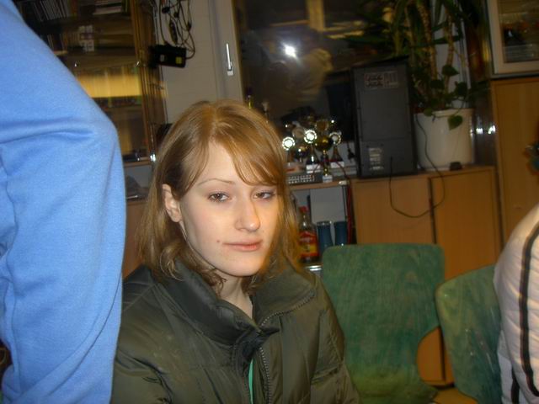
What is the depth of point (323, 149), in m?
2.655
